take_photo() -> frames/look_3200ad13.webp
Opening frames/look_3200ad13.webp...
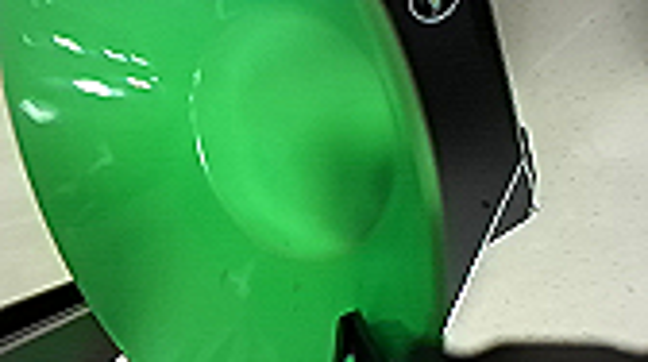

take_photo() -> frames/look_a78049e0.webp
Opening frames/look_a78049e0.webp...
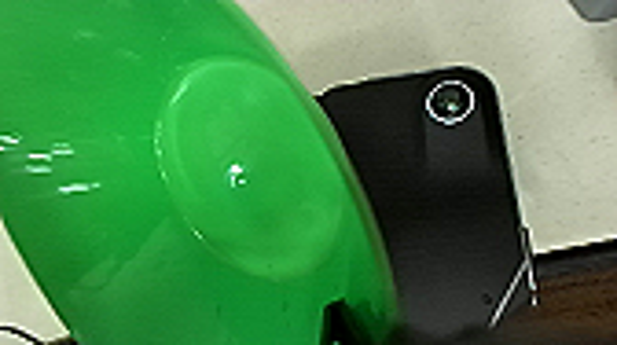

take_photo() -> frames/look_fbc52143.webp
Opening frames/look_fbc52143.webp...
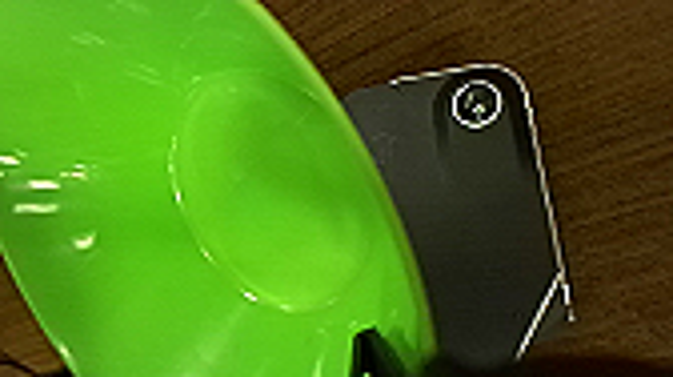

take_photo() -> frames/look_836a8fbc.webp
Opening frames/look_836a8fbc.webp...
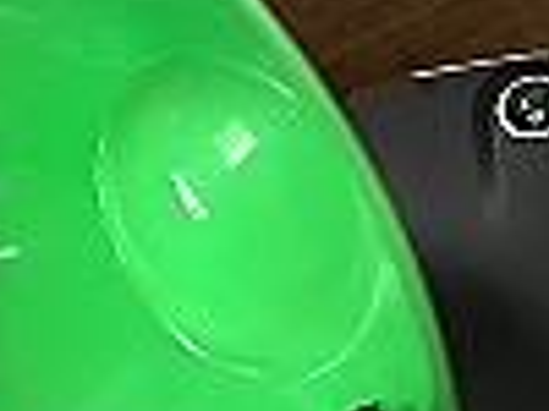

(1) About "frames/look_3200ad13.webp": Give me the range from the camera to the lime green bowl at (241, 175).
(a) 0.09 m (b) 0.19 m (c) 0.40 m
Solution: b
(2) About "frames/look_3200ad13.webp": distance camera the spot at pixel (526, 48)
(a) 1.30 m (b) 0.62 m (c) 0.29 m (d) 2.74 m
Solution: b
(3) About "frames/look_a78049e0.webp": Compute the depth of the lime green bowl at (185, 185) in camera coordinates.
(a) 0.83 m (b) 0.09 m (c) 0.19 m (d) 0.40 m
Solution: c
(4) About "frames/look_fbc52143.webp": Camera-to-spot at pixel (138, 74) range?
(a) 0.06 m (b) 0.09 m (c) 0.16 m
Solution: c
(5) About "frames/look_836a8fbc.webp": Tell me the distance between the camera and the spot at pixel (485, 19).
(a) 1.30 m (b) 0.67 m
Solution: b
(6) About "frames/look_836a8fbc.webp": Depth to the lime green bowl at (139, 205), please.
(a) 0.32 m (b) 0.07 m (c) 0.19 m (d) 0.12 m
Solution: c
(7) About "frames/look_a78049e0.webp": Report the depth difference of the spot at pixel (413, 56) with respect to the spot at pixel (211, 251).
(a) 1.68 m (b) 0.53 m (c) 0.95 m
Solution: b
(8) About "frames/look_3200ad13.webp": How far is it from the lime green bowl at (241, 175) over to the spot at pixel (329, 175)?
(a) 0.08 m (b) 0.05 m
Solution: b
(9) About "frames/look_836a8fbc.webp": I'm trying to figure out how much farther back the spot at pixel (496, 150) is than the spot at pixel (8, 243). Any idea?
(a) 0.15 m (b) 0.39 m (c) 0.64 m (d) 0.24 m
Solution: d
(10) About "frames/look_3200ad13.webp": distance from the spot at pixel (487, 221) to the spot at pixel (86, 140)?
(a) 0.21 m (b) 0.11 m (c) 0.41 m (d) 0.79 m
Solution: c
